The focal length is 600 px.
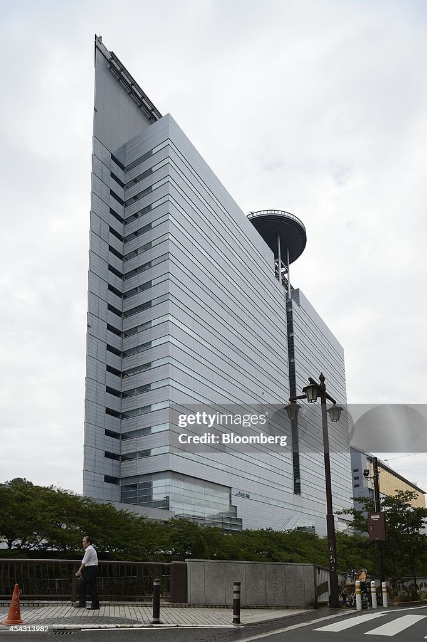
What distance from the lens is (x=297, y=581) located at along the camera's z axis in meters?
19.4

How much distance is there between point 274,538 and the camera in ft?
154

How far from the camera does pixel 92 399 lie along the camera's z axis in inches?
2749

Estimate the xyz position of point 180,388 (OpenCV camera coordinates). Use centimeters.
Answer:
(-400, 803, 7156)

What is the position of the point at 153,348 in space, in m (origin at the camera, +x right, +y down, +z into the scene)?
(-7.23, 3.29, 72.50)

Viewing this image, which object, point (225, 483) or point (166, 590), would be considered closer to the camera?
point (166, 590)

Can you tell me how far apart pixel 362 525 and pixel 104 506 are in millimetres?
16131

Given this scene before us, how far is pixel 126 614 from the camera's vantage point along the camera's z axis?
14.3 metres

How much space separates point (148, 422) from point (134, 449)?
3.69 meters

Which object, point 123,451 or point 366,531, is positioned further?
point 123,451

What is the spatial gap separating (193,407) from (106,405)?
10451mm

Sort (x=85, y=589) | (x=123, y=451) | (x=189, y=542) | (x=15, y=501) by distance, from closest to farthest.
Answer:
1. (x=85, y=589)
2. (x=15, y=501)
3. (x=189, y=542)
4. (x=123, y=451)

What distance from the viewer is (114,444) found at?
71.6 metres

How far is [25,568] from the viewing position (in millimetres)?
16328

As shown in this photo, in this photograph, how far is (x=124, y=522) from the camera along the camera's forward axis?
108 feet

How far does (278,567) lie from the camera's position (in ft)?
63.5

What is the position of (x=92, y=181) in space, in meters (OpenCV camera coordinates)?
(-15.67, -18.02, 77.56)

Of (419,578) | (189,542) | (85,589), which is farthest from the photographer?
(419,578)

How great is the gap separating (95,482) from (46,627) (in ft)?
190

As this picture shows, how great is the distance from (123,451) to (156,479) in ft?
23.3

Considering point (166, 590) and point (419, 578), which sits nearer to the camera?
point (166, 590)

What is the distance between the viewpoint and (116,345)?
249 ft

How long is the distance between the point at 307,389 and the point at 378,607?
9.00 m
